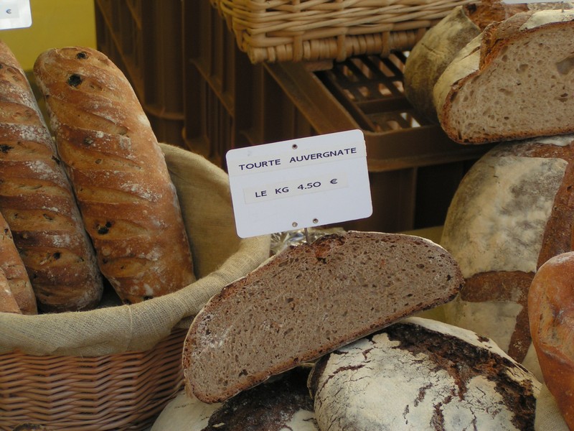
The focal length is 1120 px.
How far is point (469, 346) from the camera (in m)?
1.042
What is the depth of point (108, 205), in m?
1.207
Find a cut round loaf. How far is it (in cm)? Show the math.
Pixel: (312, 305)
Edge pixels: (183, 361), (443, 249)
Size in the image = sqrt((443 - 183)^2 + (361 - 249)^2) = 283 px
Real size: about 26.0 cm
Distance from the camera = focal length * real size / size in the image = 1120 * 26.0 / 283 = 102.9 cm
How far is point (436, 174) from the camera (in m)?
1.449
